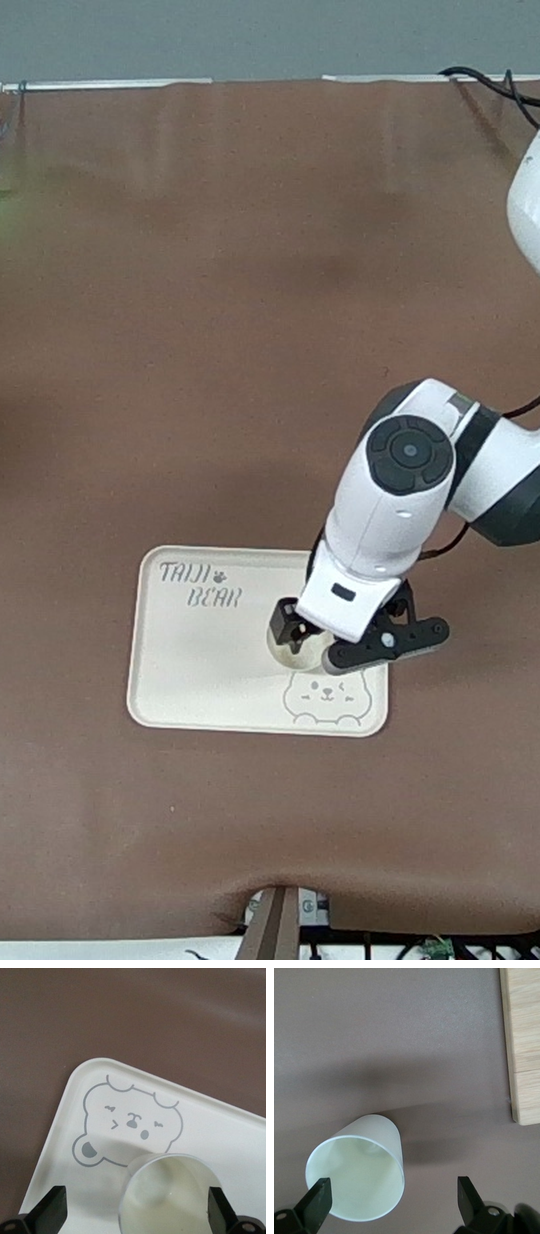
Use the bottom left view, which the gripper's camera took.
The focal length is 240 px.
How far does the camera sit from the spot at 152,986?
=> I'd estimate 26.1 cm.
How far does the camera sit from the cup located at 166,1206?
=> I'd estimate 22.7 cm.
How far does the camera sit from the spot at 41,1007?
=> I'd estimate 24.3 cm.
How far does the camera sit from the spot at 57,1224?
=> I'd estimate 13.7 cm.
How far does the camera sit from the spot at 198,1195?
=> I'd estimate 20.6 cm.
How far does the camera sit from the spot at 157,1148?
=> I'd estimate 24.4 cm.
